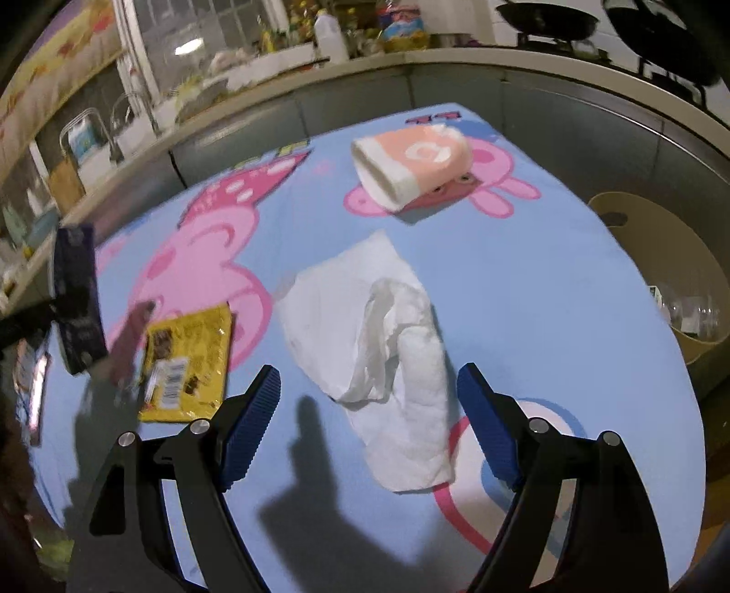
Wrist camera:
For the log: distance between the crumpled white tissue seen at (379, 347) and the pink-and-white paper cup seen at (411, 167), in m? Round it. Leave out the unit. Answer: 0.13
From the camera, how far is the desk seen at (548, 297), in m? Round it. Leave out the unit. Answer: 0.13
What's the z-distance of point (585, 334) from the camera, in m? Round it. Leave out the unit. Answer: 0.11
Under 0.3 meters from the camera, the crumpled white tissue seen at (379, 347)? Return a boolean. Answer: True
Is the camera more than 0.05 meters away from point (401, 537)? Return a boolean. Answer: True
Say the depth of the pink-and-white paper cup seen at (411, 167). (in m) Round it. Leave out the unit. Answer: 0.18
